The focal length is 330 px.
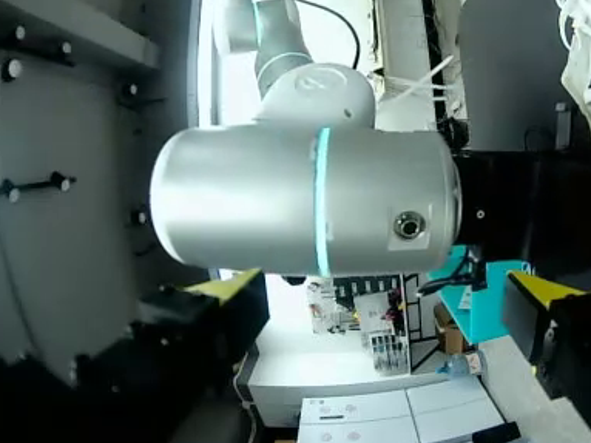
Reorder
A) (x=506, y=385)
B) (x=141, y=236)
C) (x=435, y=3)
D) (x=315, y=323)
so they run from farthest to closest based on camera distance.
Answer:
(x=315, y=323) → (x=141, y=236) → (x=435, y=3) → (x=506, y=385)

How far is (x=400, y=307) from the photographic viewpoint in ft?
9.89

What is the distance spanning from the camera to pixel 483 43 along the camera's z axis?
537 millimetres

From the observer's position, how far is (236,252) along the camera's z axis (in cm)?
19.5

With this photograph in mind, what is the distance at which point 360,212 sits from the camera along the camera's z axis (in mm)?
170

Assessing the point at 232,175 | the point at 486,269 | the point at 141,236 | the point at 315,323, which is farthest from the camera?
the point at 315,323

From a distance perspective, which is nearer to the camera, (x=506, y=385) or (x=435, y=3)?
(x=506, y=385)

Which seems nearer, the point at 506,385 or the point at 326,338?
the point at 506,385

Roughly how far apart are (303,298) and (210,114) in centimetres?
225.2

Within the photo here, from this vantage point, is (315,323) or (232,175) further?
(315,323)

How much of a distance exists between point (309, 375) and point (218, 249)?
369.8 cm

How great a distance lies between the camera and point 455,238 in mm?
188

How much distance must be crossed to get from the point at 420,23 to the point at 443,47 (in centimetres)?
41.3

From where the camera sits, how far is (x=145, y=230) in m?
3.38

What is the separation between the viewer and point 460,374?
2.68 meters

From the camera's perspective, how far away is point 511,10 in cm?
38.8

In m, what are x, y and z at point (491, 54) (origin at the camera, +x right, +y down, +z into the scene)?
(0.393, -0.339, 0.513)

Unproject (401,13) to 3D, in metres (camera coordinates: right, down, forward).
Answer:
(1.038, -2.197, 2.788)

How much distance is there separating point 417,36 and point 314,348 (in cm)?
385.8

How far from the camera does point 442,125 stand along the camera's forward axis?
2.91 metres

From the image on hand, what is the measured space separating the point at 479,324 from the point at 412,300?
10.552ft

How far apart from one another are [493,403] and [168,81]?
4.53 meters

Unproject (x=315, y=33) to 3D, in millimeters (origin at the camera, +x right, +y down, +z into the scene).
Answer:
(126, -1914, 2950)
